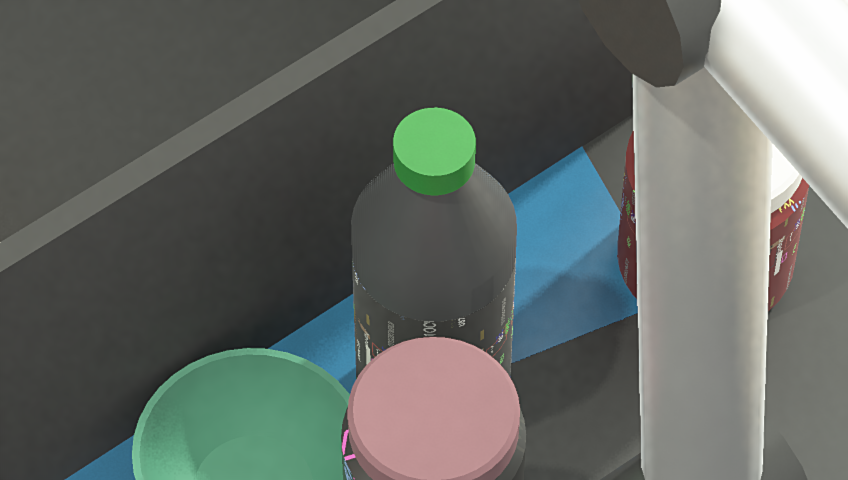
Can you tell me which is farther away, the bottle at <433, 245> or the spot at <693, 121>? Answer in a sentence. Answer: Of the two, the bottle at <433, 245> and the spot at <693, 121>, the farther is the bottle at <433, 245>.
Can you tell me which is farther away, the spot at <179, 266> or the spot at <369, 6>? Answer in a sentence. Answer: Of the two, the spot at <179, 266> and the spot at <369, 6>, the farther is the spot at <369, 6>.
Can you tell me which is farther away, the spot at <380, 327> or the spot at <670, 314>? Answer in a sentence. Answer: Of the two, the spot at <380, 327> and the spot at <670, 314>, the farther is the spot at <380, 327>.
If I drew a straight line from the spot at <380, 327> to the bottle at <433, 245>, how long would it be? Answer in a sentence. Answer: The direct distance between the spot at <380, 327> and the bottle at <433, 245> works out to 0.06 m.
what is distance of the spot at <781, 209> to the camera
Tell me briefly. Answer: The spot at <781, 209> sits 1.29 m from the camera.
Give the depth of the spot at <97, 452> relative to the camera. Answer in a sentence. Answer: The spot at <97, 452> lies at roughly 1.32 m from the camera.
